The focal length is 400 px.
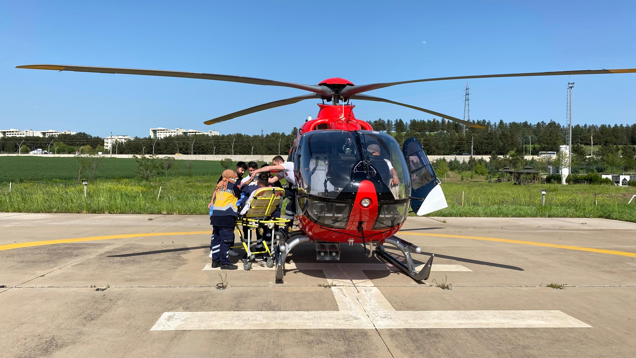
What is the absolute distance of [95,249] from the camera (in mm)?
8211

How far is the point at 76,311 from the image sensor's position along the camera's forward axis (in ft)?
15.2

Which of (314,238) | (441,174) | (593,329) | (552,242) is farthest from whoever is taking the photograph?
(441,174)

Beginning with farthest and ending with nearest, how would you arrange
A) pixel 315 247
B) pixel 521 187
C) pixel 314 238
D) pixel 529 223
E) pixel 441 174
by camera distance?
pixel 441 174
pixel 521 187
pixel 529 223
pixel 315 247
pixel 314 238

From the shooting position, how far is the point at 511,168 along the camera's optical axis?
6506 cm

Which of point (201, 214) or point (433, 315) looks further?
point (201, 214)

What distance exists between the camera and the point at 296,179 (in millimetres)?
6430

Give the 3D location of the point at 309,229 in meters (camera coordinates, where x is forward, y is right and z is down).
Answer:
(5.94, -0.13, 0.75)

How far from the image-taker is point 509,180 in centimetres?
5975

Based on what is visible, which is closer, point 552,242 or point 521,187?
point 552,242

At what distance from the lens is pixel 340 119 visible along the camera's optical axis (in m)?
7.67

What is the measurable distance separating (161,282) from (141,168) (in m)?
25.7

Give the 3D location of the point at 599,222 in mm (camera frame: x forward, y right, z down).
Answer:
(14836, 10461, 1599)

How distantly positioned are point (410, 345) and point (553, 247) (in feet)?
24.2

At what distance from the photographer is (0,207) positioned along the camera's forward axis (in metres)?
14.5

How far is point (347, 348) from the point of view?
12.4ft

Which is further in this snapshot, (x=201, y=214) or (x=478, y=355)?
(x=201, y=214)

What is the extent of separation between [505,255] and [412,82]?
4436 millimetres

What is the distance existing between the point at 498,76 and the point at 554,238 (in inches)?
271

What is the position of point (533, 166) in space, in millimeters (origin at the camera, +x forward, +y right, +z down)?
(68625, 37151, -2104)

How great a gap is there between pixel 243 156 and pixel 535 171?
4686 cm

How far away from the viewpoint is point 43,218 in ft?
41.7

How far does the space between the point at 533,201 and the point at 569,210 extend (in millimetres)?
4864
